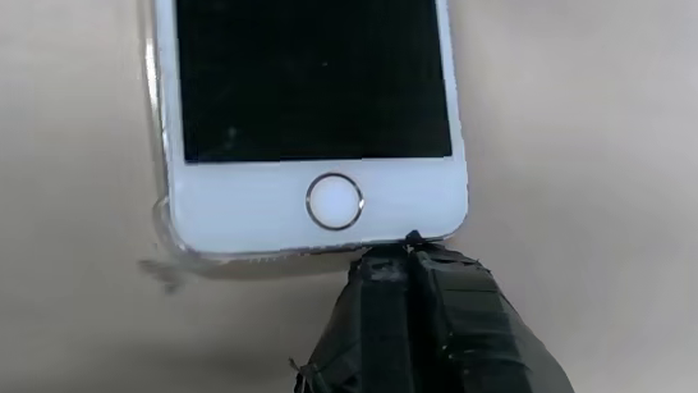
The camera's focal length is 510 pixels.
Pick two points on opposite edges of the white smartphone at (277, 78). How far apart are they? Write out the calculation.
True size: about 5.9 cm
Edges: (161, 89), (451, 63)
Apparent size = sqrt((451 - 161)^2 + (89 - 63)^2) = 291 px
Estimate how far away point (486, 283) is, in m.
0.075
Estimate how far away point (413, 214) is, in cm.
9.8
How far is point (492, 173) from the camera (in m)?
0.113
